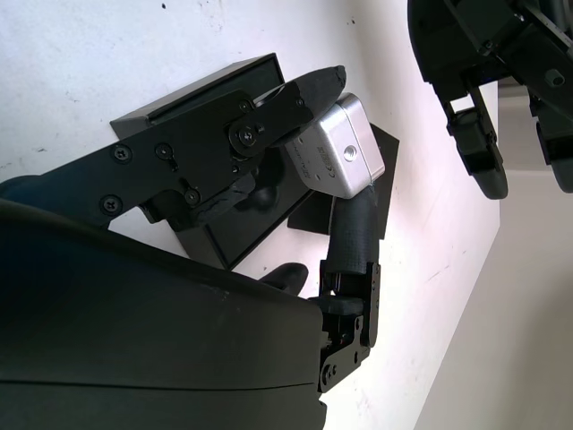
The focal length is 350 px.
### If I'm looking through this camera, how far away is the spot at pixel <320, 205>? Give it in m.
0.254

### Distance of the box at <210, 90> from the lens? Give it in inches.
6.5

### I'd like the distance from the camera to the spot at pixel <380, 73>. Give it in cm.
35.1

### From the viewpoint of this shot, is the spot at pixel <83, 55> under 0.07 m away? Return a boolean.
false

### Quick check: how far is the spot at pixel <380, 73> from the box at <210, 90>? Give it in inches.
9.5

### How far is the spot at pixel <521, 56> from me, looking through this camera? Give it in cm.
17.0

